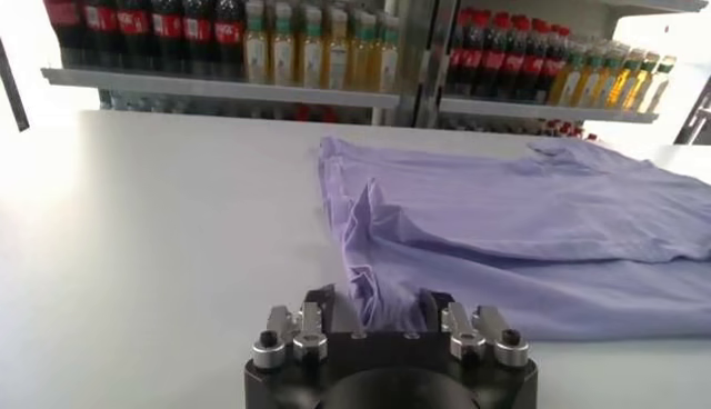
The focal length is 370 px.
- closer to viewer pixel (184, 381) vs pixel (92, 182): Pixel (184, 381)
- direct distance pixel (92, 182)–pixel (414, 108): 0.84 m
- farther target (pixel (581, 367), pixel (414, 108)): Pixel (414, 108)
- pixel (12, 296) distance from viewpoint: 0.21 m
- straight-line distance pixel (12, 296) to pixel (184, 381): 0.12 m
